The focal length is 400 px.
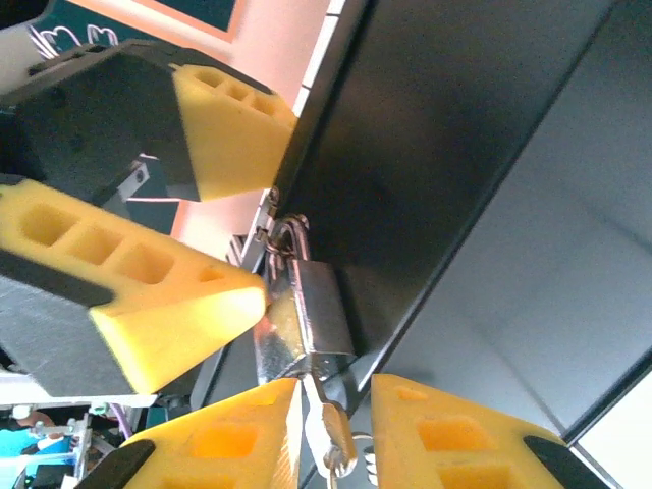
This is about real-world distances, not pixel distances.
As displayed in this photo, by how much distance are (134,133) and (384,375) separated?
0.465 feet

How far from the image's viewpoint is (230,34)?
0.590 m

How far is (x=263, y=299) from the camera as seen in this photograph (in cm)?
10.3

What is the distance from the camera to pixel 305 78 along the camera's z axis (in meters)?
0.602

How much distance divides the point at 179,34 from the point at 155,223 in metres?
0.304

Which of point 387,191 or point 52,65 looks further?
point 52,65

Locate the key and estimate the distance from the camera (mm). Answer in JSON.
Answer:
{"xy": [332, 433], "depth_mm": 86}

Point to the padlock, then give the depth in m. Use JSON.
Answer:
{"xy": [311, 311], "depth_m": 0.098}

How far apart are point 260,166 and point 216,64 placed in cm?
4.4

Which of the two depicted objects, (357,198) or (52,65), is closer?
(357,198)

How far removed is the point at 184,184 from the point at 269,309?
0.312 feet

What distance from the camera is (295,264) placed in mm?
105

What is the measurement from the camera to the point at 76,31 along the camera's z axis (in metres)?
0.526

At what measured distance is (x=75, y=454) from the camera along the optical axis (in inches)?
113.66

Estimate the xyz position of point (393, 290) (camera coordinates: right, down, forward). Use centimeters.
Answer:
(1.5, 0.9, 8.8)

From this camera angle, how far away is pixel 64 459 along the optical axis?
291.3 cm

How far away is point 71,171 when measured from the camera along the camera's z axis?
5.33 inches

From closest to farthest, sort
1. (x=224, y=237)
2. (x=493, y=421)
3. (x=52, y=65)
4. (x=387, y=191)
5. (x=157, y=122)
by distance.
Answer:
(x=493, y=421) < (x=387, y=191) < (x=52, y=65) < (x=157, y=122) < (x=224, y=237)

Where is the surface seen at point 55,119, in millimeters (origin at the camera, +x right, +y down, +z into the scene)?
(-84, -40, 123)
